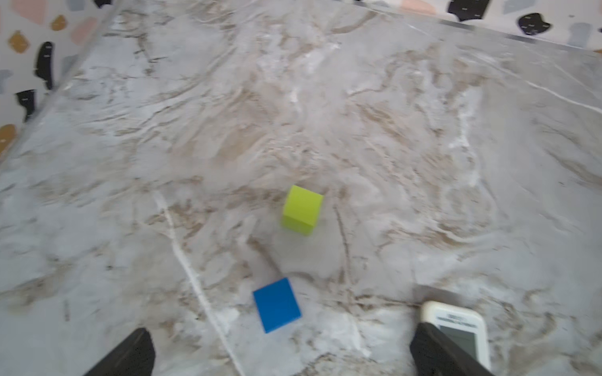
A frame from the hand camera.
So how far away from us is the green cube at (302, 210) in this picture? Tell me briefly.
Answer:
The green cube at (302, 210) sits 23.5 centimetres from the camera.
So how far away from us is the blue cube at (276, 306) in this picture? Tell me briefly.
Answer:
The blue cube at (276, 306) sits 20.2 centimetres from the camera.
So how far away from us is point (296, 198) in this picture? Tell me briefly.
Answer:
Point (296, 198) sits 23.8 centimetres from the camera.
